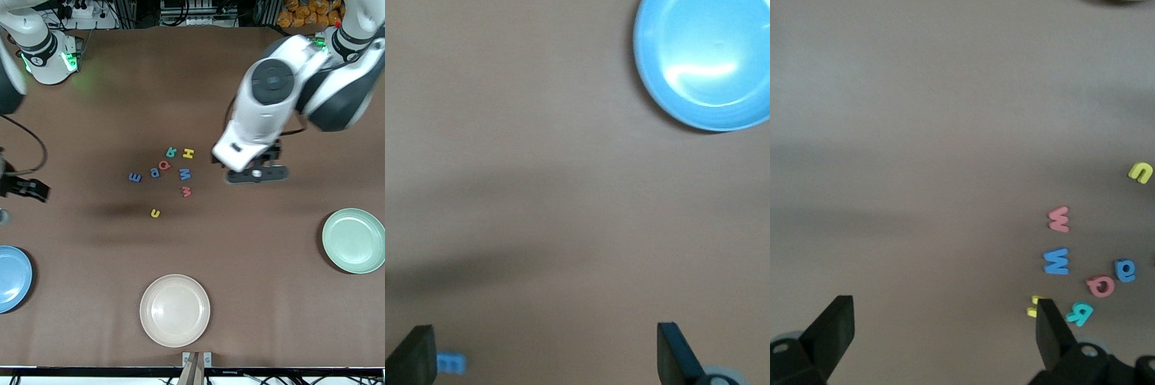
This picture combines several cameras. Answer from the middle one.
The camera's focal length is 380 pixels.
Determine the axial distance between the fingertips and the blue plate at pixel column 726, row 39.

Roughly 0.279 m.

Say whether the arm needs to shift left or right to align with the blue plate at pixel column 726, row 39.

Right.

